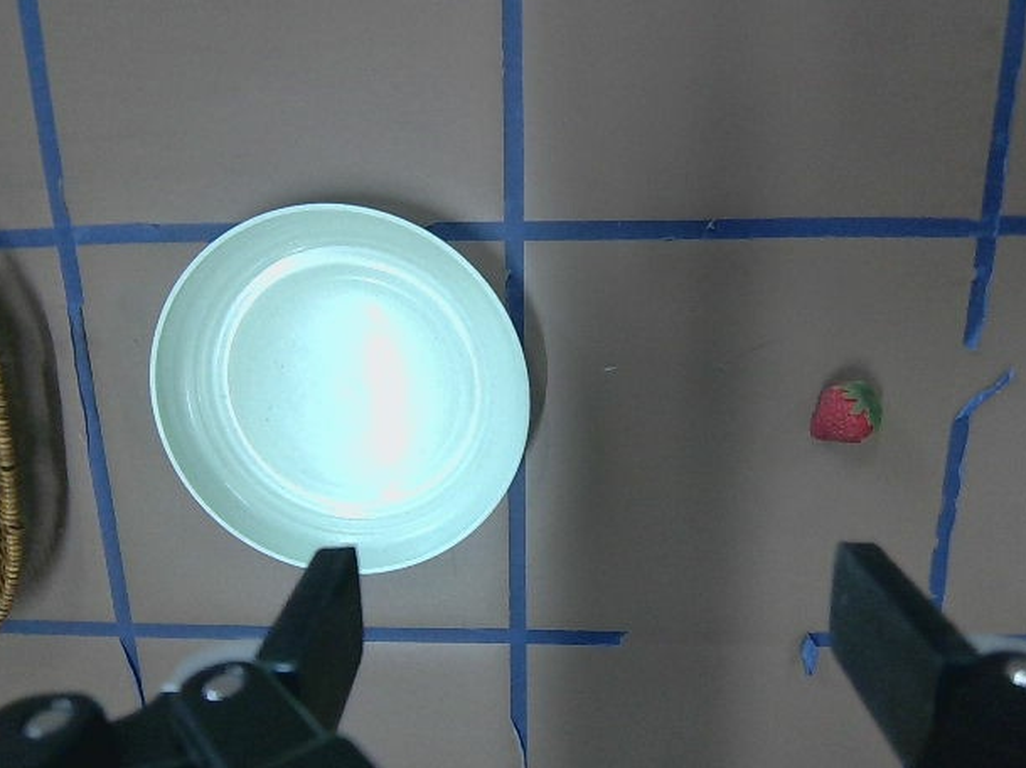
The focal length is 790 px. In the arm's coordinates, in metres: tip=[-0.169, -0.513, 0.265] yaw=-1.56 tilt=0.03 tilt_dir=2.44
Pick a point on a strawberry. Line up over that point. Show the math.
Strawberry: pixel (848, 415)
Spot straight below the gripper: (581, 333)
Gap right in the image ≈ 0.132 m
Gap up in the image ≈ -0.037 m
Image right, in the arm's axes = (cos(yaw), sin(yaw)) = (cos(-1.56), sin(-1.56)) = (0.011, -1.000)
Image up, in the arm's axes = (-sin(yaw), cos(yaw)) = (1.000, 0.011)
Move = gap right × image right + gap up × image up = 0.132 × (0.011, -1.000) + (-0.037) × (1.000, 0.011) = (-0.036, -0.132) m
Goal = tip + move = (-0.169, -0.513) + (-0.036, -0.132) = (-0.205, -0.645) m
Length of the move = √((-0.036)² + (-0.132)²) = 0.137 m
Lined up to begin with (within 0.02 m)? 0.137 ≥ 0.02, so no
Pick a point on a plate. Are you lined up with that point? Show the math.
Plate: pixel (339, 376)
Spot straight below the gripper: (581, 333)
Gap right in the image ≈ -0.128 m
Gap up in the image ≈ -0.022 m
Image right, in the arm's axes = (cos(yaw), sin(yaw)) = (cos(-1.56), sin(-1.56)) = (0.011, -1.000)
Image up, in the arm's axes = (-sin(yaw), cos(yaw)) = (1.000, 0.011)
Move = gap right × image right + gap up × image up = -0.128 × (0.011, -1.000) + (-0.022) × (1.000, 0.011) = (-0.023, 0.128) m
Goal = tip + move = (-0.169, -0.513) + (-0.023, 0.128) = (-0.192, -0.385) m
Length of the move = √((-0.023)² + 0.128²) = 0.130 m
Lined up (within 0.02 m)? 0.130 ≥ 0.02, so no
